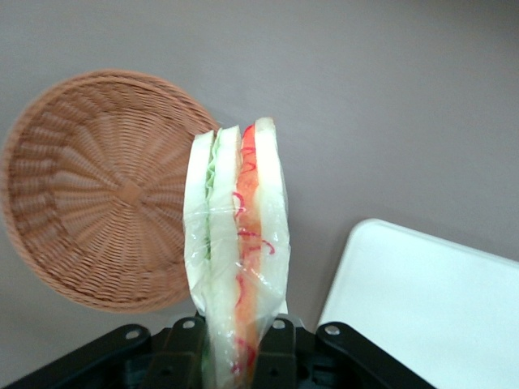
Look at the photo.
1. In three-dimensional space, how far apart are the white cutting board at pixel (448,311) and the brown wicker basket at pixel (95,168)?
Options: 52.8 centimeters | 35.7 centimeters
52.8 centimeters
